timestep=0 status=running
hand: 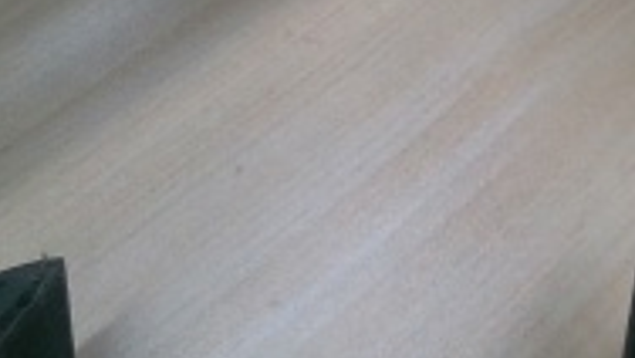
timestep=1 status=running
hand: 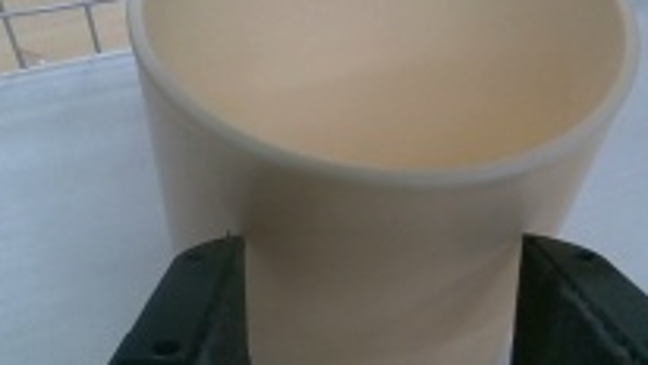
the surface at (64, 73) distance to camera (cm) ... 23.6
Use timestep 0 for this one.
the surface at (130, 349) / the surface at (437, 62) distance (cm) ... 7.5
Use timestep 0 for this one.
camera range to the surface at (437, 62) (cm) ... 13.7
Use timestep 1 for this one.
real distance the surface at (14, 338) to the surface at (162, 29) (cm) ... 9.2
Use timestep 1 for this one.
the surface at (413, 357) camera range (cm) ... 13.3
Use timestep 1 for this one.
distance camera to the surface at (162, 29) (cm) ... 13.0
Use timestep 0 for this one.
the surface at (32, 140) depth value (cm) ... 12.3
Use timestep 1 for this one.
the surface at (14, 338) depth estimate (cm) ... 16.9
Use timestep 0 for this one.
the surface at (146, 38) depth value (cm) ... 13.8
